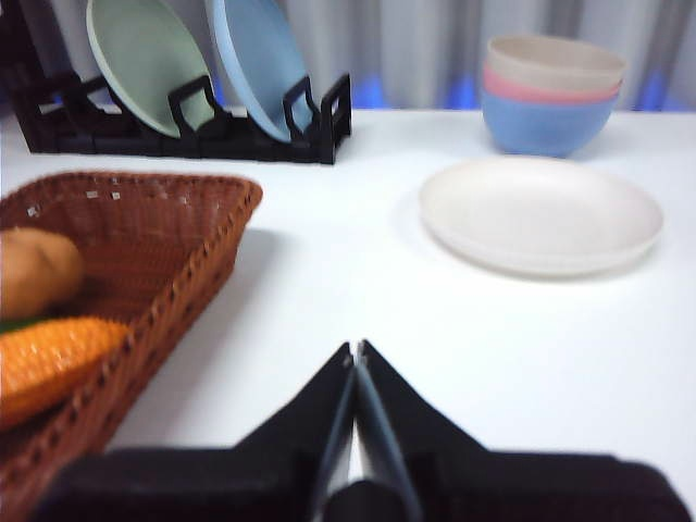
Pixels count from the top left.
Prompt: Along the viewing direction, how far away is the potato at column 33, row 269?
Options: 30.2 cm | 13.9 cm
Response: 30.2 cm

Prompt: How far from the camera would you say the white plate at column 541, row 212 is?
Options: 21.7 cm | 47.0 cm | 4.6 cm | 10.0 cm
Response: 47.0 cm

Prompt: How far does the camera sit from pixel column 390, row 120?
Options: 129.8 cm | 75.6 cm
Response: 75.6 cm

